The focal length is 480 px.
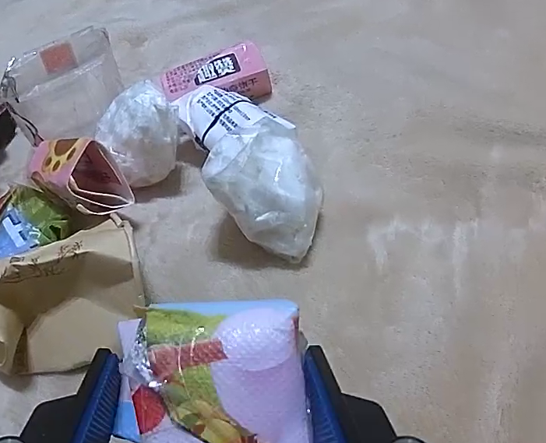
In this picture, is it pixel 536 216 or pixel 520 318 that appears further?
pixel 536 216

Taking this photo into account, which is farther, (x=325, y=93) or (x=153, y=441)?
(x=325, y=93)

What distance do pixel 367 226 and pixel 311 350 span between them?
120 mm

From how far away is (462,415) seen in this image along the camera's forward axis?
0.159m

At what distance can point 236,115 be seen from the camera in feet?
0.785

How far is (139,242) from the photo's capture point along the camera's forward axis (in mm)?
229

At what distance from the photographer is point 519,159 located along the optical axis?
0.807 feet

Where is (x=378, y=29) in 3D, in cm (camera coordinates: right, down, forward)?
(8.4, -14.6, 34.0)

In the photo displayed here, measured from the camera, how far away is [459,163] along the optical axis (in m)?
0.247

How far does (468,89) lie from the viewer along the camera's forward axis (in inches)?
11.26

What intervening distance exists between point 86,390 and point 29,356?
0.119 m

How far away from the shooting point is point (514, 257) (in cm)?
20.5

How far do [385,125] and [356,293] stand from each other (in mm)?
115

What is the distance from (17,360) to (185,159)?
0.144 m

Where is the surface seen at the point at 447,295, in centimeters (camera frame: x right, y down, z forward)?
(7.5, 3.0, 19.4)

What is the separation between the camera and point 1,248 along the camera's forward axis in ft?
0.696

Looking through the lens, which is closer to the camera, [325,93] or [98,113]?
[98,113]
